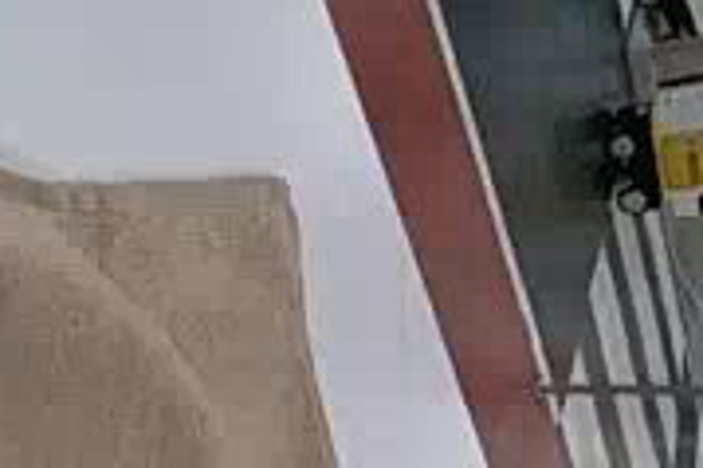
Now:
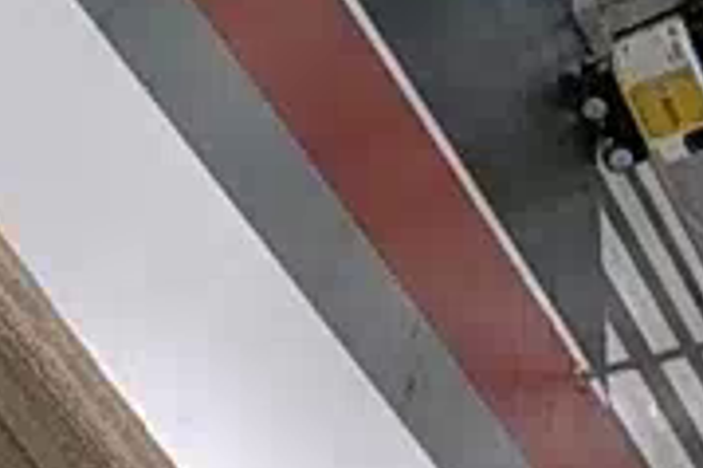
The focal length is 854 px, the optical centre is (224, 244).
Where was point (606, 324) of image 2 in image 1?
[577, 347]
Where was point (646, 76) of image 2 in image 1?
[679, 129]
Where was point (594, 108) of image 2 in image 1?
[622, 146]
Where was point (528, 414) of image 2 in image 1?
[485, 410]
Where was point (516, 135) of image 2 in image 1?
[543, 151]
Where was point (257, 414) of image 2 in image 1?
[329, 227]
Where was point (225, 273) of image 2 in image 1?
[329, 110]
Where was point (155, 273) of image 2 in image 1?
[282, 85]
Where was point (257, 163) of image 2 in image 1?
hidden
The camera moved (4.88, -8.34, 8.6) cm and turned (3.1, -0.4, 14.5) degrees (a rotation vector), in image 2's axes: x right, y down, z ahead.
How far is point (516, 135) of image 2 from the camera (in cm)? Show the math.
Match in image 1: (543, 151)
Lens distortion: small
Corrected for the turn = (543, 151) rotated by (-3.1, 0.4, -14.5) degrees = (520, 120)
Shift in y = 120 − 135 = -15 px
Pixels from centre = 120 − 244 = -124 px
Depth = (focal length × move down − pixels from centre × move ahead) ÷ shift = (854 × (-8.34) − (-124) × 8.6) ÷ (-15) = (-7122.36 − (-1066.4)) ÷ (-15) = -6055.96 ÷ (-15) = 403.7 cm
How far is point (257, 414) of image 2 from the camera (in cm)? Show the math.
Match in image 1: (329, 227)
Lens distortion: small
Corrected for the turn = (329, 227) rotated by (-3.1, 0.4, -14.5) degrees = (333, 246)
Shift in y = 246 − 414 = -168 px
Pixels from centre = 246 − 244 = 2 px
Depth = (focal length × move down − pixels from centre × move ahead) ÷ shift = (854 × (-8.34) − 2 × 8.6) ÷ (-168) = (-7122.36 − 17.2) ÷ (-168) = -7139.56 ÷ (-168) = 42.5 cm
